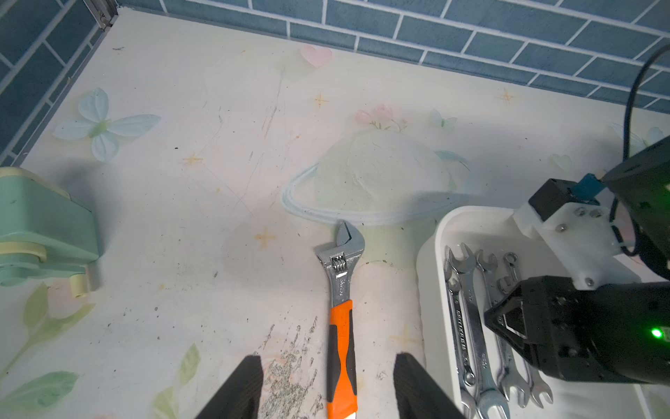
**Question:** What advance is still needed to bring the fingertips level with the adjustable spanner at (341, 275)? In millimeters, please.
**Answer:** ~141 millimeters

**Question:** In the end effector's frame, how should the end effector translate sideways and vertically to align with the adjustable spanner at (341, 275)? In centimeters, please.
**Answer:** right 1.4 centimeters, then down 7.4 centimeters

